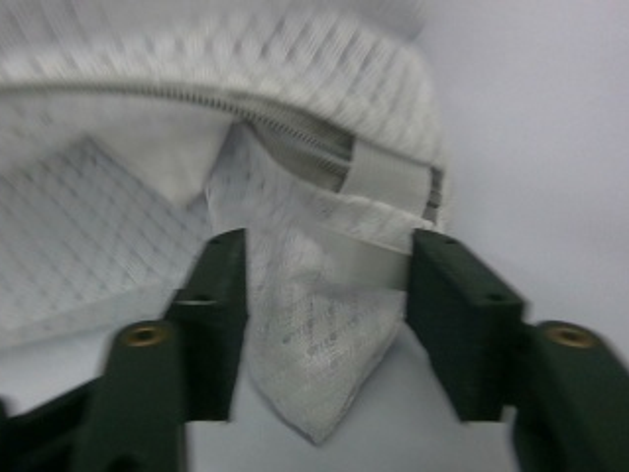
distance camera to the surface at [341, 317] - 98mm.
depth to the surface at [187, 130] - 117mm.
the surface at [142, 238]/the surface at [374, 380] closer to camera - The surface at [374, 380].
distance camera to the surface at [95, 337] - 111mm.
